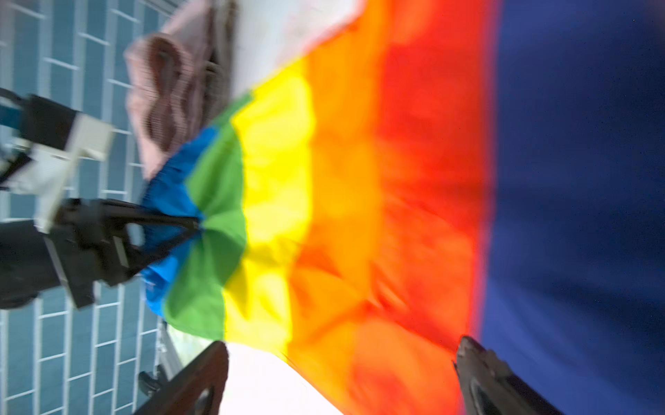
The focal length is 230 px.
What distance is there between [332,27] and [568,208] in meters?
0.226

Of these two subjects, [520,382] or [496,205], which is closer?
[520,382]

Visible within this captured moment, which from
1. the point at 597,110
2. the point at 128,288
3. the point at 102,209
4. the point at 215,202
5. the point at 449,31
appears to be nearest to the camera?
the point at 597,110

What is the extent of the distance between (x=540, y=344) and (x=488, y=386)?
0.199 feet

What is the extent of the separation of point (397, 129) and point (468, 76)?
0.148ft

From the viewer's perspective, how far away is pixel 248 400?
31.0cm

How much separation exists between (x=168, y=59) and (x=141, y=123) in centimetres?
9.4

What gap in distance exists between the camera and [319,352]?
0.176 metres

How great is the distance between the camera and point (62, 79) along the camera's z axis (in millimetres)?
440

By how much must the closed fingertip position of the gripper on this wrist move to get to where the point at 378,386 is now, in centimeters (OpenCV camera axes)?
(2.7, 5.1, 5.4)

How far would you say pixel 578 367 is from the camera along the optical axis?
10.0 centimetres

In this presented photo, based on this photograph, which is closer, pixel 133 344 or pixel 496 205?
pixel 496 205

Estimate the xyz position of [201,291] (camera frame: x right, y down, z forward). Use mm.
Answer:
(-132, 70, 227)

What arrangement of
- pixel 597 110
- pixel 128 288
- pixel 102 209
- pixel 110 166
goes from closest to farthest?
pixel 597 110
pixel 102 209
pixel 110 166
pixel 128 288

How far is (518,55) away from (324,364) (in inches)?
8.35

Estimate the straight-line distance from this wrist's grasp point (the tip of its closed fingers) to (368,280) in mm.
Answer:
69

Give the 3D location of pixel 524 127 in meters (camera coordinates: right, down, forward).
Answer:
(0.092, -0.041, 0.116)

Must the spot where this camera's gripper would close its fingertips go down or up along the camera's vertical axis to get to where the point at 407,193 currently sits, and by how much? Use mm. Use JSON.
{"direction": "up", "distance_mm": 63}

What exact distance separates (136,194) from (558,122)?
28.16 inches

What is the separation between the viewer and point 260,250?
0.221 metres

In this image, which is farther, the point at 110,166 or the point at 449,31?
the point at 110,166

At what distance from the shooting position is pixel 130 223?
19.5cm

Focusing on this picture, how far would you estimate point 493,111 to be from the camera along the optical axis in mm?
124

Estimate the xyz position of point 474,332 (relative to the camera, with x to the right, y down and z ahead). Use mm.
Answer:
(74, 59, 126)

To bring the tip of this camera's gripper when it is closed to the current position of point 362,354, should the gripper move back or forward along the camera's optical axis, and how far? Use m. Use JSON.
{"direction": "forward", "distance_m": 0.062}

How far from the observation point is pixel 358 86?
0.566ft

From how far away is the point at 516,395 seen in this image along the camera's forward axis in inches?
2.51
